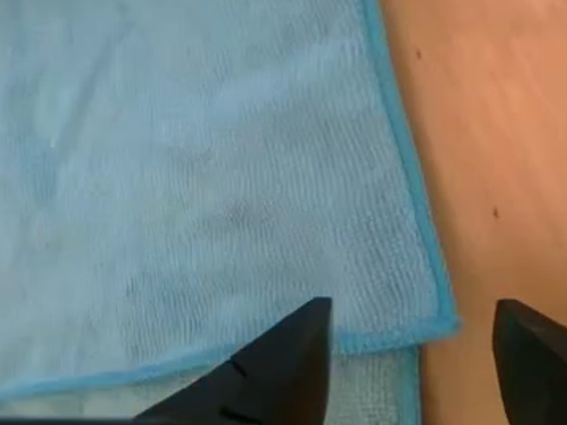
Give the depth of the spot at pixel x=408, y=95 relative to the camera. Round it. Tell me briefly.
About 14 centimeters from the camera.
Less than 6 centimeters from the camera: is that where the spot at pixel x=529, y=21 is?
Nope
Give me the depth of the spot at pixel x=38, y=230. Round it. Tell me briefly.
Around 24 centimeters.
Let me know the depth of the spot at pixel x=337, y=319. Round it. Tell me briefly.
About 15 centimeters from the camera.
